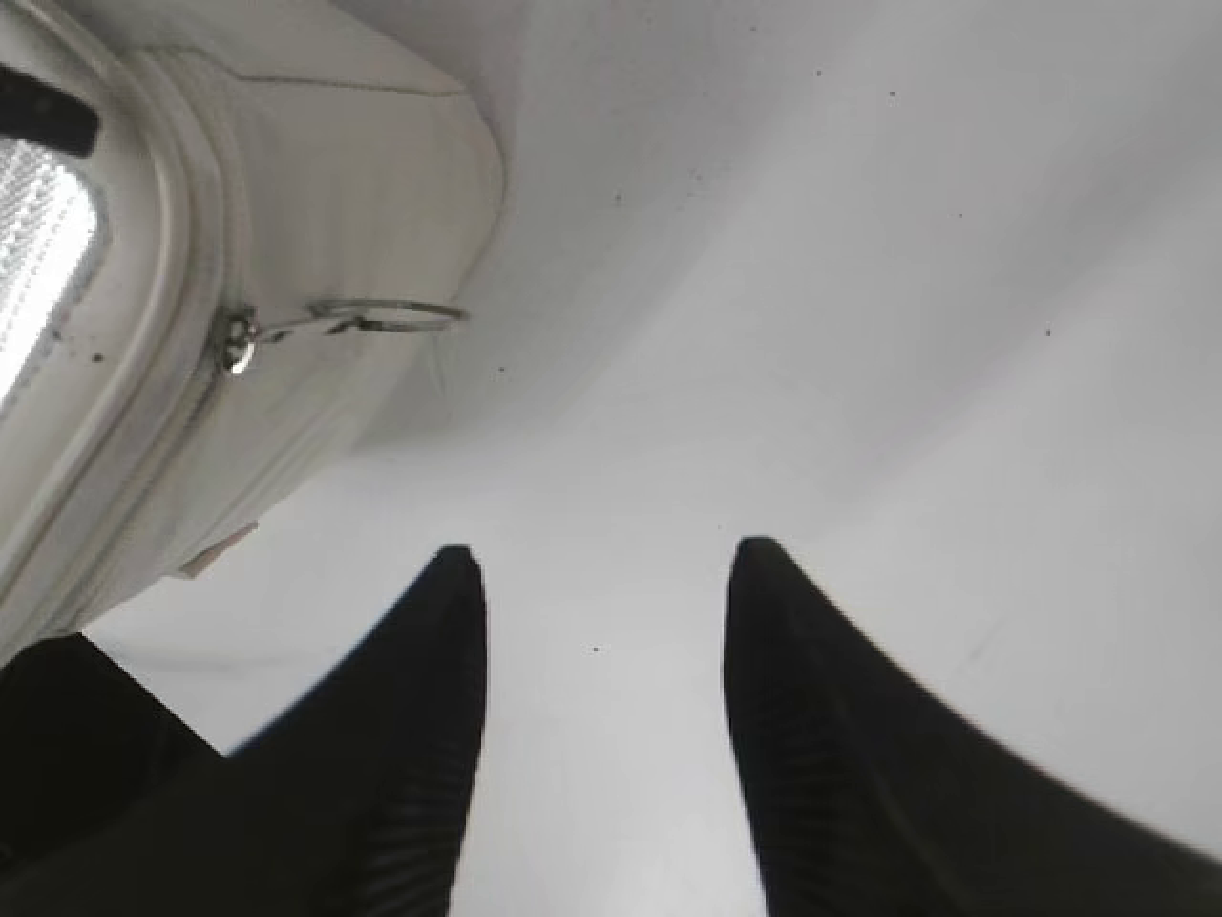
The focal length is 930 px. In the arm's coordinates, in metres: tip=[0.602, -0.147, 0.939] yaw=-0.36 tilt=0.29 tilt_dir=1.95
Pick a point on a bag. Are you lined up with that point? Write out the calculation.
Bag: at (249, 190)
Where the gripper would land: (703, 395)
Error right in the image ≈ -0.061 m
Error up in the image ≈ 0.055 m
Image right, in the arm's axes = (cos(yaw), sin(yaw)) = (cos(-0.36), sin(-0.36)) = (0.936, -0.352)
Image up, in the arm's axes = (-sin(yaw), cos(yaw)) = (0.352, 0.936)
Move = error right × image right + error up × image up = -0.061 × (0.936, -0.352) + 0.055 × (0.352, 0.936) = (-0.038, 0.073) m
New position = tip + move = (0.602, -0.147) + (-0.038, 0.073) = (0.564, -0.074) m
Distance to move = √((-0.038)² + 0.073²) = 0.082 m
Lined up (within 0.02 m)? 0.082 ≥ 0.02, so no
